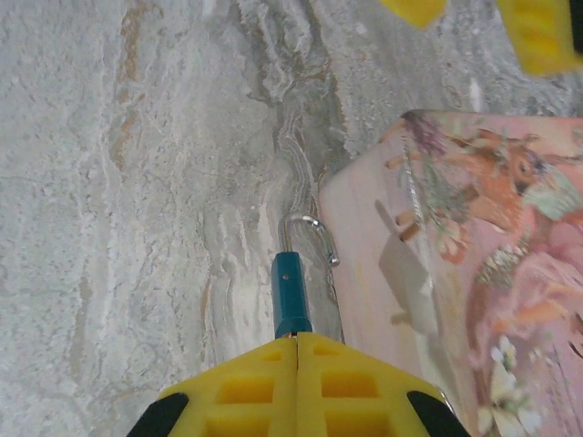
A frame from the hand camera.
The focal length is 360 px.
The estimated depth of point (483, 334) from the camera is 137 millimeters.
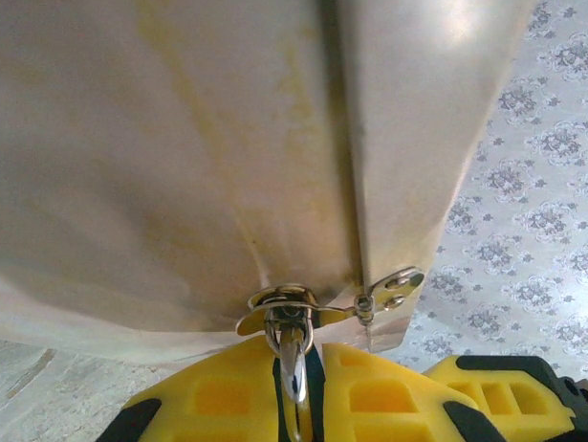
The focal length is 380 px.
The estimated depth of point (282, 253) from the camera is 62 millimeters.
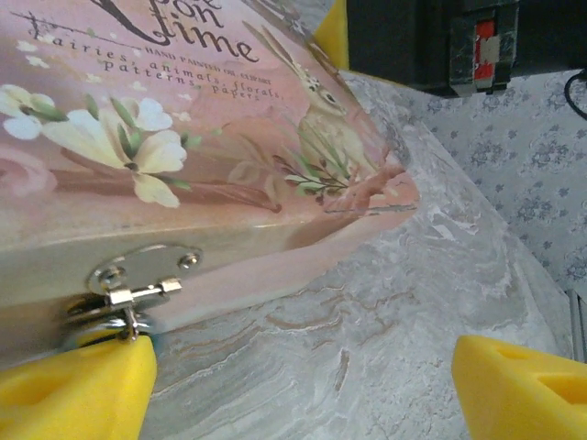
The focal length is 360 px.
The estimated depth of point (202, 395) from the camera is 138 millimeters.
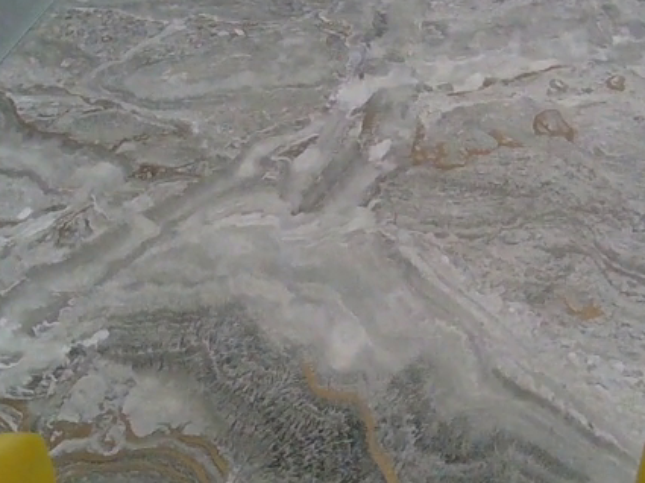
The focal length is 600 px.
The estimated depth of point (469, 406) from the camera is 150 millimeters.
